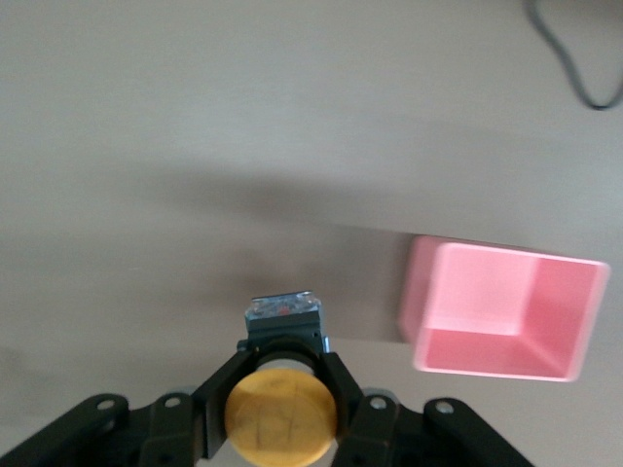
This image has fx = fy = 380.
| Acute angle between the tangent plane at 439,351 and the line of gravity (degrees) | 7 |
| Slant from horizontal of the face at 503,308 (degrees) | 1 |
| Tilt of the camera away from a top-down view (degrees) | 12 |
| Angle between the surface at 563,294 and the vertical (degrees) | 5 |
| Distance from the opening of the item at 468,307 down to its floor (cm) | 6.7 |
